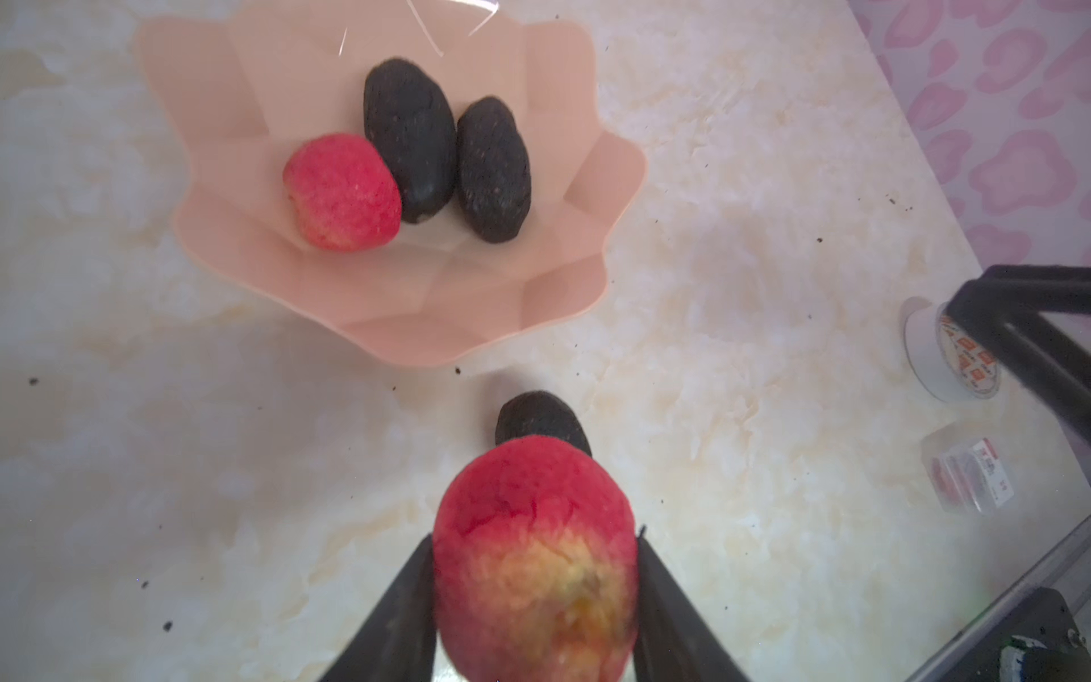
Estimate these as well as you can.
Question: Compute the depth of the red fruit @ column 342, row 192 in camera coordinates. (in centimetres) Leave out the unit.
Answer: 18.2

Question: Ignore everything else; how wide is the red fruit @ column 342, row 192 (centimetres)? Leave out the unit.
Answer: 4.8

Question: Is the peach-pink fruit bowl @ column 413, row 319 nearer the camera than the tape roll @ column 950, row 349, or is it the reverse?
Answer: peach-pink fruit bowl

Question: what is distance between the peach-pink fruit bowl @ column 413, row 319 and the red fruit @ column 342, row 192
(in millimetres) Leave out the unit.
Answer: 65

